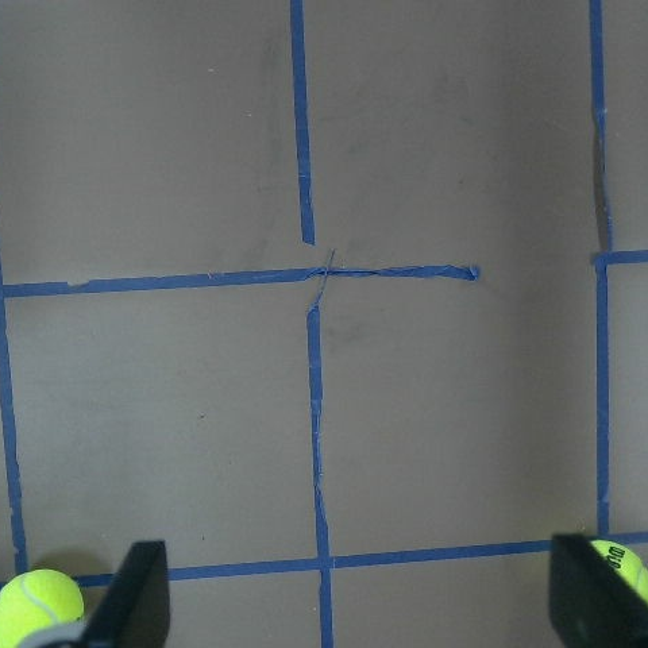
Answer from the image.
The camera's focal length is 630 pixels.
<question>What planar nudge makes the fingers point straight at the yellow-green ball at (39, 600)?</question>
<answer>Shift 21.0 cm to the left and 17.2 cm down.</answer>
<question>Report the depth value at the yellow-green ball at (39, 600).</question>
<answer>The yellow-green ball at (39, 600) sits about 45.6 cm away.</answer>
